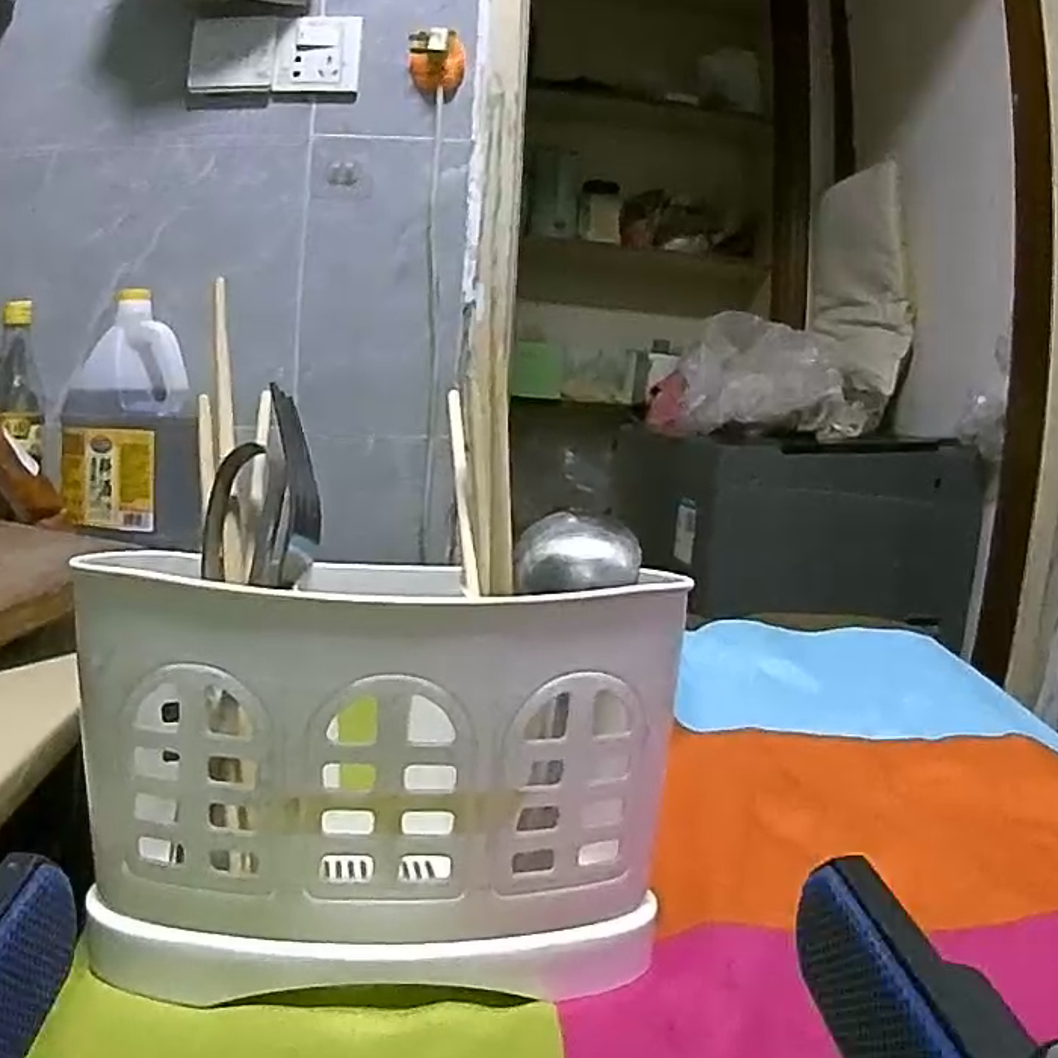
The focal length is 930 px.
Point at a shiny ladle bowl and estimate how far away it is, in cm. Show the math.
Position in the image: (576, 555)
Opposite edges: (514, 555), (639, 547)
Span in the image = sqrt((639 - 514)^2 + (555 - 547)^2) = 125 px
True span: about 4.3 cm
Depth = focal length * true span / span in the image = 930 * 4.3 / 125 = 32.0 cm
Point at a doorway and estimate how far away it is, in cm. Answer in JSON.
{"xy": [754, 159], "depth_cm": 200.2}
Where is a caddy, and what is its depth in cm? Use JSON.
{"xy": [377, 767], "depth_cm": 24.7}
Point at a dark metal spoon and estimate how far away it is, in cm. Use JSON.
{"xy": [293, 499], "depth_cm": 28.9}
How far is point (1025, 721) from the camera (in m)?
0.495
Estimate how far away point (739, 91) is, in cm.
193.1
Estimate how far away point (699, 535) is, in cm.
133.1
